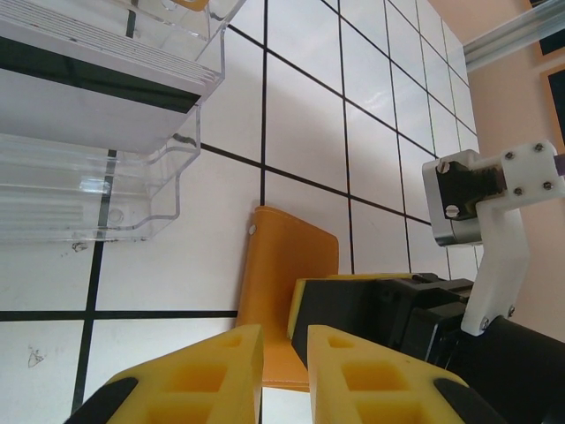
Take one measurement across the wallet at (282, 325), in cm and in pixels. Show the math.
Physical span ≈ 10.7 cm
Edge pixels: (274, 388), (297, 217)
Span in pixels = √((297 − 274)² + (388 − 217)²) = 173 px
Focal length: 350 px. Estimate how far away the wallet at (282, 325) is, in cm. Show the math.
Distance from the camera = focal length × physical span / span in pixels = 350 × 10.7 / 173 = 21.6 cm
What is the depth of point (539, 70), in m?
0.637
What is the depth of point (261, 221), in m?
0.222
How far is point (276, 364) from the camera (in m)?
0.206
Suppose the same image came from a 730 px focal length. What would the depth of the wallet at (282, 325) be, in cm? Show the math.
Distance from the camera = focal length × physical span / span in pixels = 730 × 10.7 / 173 = 45.2 cm
